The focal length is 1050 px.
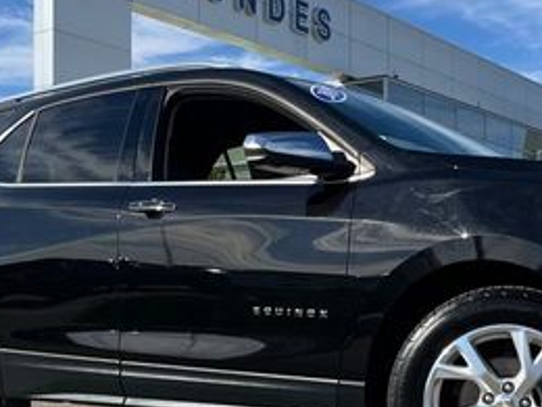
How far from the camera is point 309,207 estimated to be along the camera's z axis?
14.4 ft

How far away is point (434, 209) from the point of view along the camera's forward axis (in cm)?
409

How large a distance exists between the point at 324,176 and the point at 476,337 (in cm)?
96

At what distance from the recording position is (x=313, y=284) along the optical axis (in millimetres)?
4298

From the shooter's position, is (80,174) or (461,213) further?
(80,174)

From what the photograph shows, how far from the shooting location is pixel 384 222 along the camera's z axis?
418 cm

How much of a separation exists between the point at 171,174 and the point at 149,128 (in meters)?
0.25

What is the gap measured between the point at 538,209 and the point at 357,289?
792mm

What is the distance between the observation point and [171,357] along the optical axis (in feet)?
15.4

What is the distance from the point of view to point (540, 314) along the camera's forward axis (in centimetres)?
383

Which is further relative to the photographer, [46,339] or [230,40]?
[230,40]

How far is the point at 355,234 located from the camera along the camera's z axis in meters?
4.24

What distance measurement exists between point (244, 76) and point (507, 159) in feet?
4.42

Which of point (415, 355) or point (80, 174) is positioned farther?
point (80, 174)

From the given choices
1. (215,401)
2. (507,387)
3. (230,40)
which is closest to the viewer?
(507,387)

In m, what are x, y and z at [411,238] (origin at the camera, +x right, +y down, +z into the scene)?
(0.56, 0.14, 4.10)

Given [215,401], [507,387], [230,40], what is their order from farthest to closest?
[230,40] → [215,401] → [507,387]

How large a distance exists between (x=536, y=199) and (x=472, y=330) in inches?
21.9

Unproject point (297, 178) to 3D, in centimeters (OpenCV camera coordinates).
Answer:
(11, -11, 453)

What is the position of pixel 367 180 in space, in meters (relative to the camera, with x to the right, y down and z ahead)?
(0.40, -0.09, 4.30)

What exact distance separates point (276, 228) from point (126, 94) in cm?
130

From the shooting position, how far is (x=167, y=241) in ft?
15.5

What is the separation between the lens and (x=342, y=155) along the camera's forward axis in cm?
437
